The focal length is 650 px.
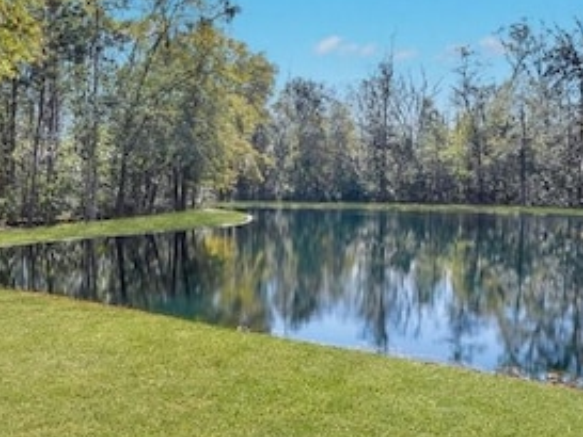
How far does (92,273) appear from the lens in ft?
44.5

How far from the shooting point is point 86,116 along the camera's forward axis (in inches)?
933

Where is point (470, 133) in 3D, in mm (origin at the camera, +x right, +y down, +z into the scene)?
(11926, -5865, 45758)

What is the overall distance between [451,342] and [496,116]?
39.1 m

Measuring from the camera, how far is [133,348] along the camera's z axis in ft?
20.2

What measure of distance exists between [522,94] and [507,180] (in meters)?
5.79

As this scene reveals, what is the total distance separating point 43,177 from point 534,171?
33.3 m

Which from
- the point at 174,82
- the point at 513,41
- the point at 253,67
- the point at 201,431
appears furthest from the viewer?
the point at 513,41

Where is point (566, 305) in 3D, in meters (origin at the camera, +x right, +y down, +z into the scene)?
(4.77, 1.52, 12.15)

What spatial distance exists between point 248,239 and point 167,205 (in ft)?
42.9

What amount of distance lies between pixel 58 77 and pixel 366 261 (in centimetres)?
1296

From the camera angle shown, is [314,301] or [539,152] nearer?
[314,301]

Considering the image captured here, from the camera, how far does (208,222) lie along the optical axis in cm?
2709

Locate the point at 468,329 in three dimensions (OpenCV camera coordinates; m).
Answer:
(2.61, 1.66, 10.22)

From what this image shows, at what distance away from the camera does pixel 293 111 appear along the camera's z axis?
52.1 m

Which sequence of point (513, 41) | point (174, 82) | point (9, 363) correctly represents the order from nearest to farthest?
point (9, 363)
point (174, 82)
point (513, 41)

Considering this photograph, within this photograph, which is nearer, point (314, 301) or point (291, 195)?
point (314, 301)

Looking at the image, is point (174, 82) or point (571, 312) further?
point (174, 82)

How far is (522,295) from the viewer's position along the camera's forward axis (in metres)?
13.3

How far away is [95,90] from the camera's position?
2327 cm

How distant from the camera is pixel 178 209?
3303 cm

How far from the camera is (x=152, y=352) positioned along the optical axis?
6.04 meters

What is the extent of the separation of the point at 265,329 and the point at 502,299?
18.5 ft
